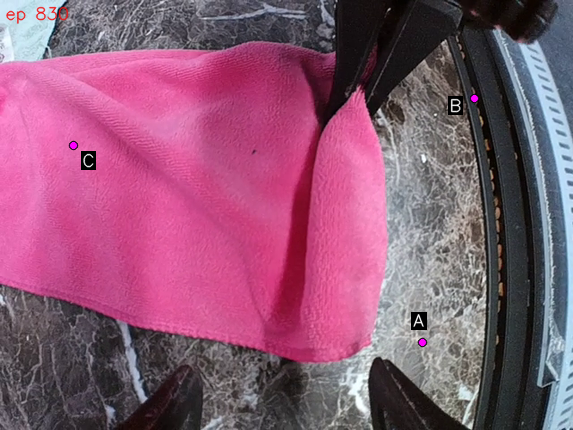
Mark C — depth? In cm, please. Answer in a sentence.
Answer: Mark C is at a depth of 13.8 centimetres.
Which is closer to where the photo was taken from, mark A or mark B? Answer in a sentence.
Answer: In the comparison between mark A and mark B, the closer to the camera is mark A.
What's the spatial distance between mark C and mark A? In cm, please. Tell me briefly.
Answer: Straight-line distance, mark C to mark A: 21.7 centimetres.
